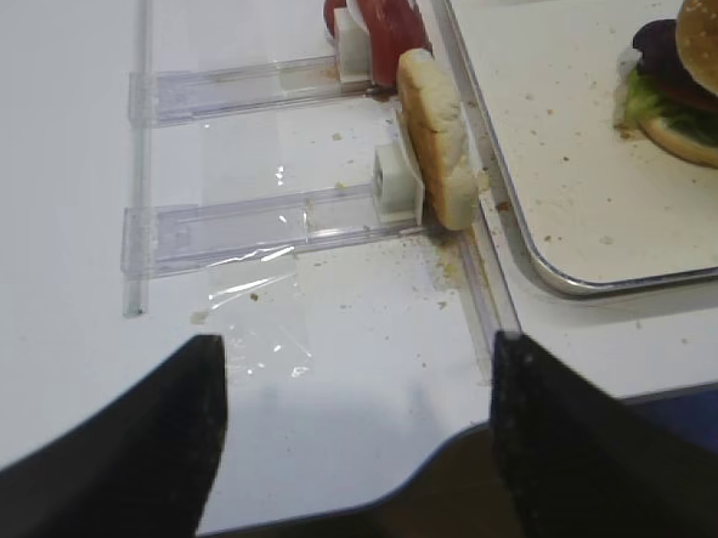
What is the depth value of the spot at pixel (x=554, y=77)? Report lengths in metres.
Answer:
0.407
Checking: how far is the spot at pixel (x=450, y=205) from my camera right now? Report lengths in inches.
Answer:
11.9
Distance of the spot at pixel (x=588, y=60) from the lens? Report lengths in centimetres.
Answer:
41.5
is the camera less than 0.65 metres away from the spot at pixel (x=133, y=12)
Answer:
Yep.
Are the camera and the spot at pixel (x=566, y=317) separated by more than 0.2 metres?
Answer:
Yep.
